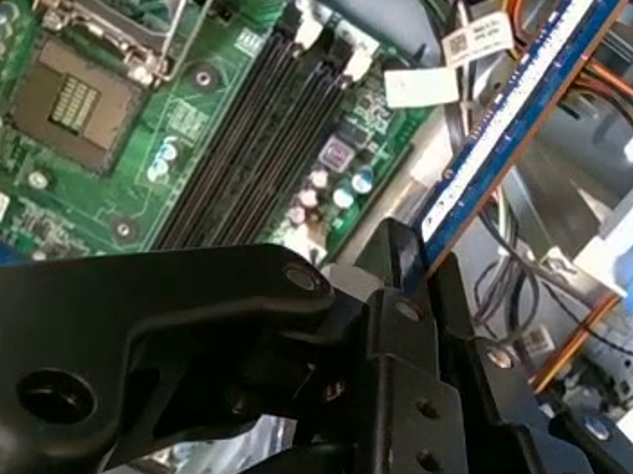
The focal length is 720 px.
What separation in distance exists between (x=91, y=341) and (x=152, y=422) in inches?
0.83

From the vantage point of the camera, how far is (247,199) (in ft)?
0.981

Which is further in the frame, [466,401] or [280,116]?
[280,116]

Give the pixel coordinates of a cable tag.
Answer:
[482,40]

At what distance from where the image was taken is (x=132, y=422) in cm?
9.1

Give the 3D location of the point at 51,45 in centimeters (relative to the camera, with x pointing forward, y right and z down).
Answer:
(28.2, -9.9, -7.1)

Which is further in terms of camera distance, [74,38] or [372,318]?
[74,38]

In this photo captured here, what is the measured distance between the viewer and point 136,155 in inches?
11.82

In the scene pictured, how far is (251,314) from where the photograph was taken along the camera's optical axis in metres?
0.099

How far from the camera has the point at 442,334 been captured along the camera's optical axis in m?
0.130

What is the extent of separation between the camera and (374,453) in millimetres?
77

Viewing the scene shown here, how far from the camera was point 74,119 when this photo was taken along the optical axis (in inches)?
11.63

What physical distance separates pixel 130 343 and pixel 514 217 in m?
0.208

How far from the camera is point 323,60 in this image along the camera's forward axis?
0.268m

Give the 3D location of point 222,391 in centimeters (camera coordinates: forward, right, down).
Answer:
(10.4, -1.4, 2.3)

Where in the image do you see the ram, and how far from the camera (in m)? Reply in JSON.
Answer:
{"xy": [532, 80], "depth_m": 0.138}

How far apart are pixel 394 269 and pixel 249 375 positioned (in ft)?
0.145

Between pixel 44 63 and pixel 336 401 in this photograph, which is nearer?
pixel 336 401
